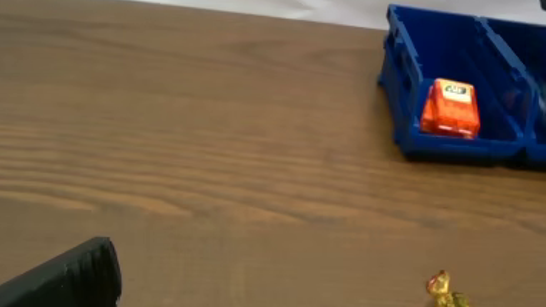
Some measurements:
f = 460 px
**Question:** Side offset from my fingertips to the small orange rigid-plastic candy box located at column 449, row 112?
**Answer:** 7.9 cm to the right

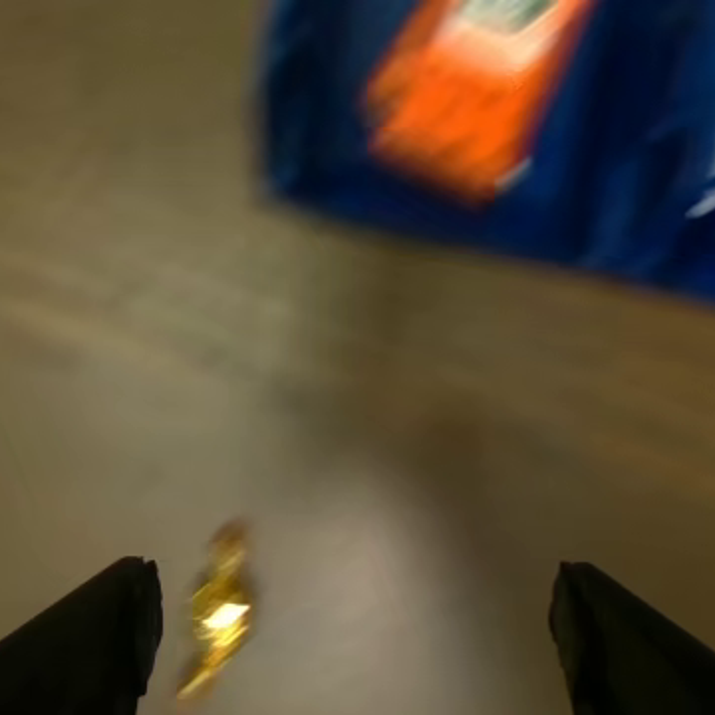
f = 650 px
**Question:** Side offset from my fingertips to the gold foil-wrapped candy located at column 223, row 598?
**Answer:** 5.0 cm to the left

